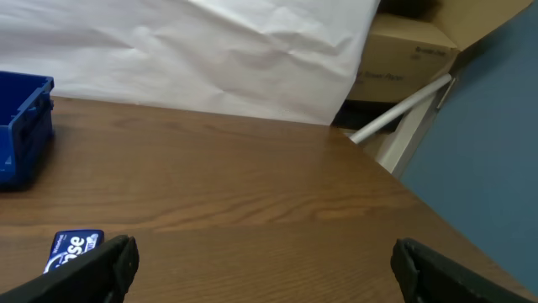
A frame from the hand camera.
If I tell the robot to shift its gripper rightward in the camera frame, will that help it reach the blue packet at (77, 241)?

No.

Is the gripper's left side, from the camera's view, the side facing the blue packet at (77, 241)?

Yes.

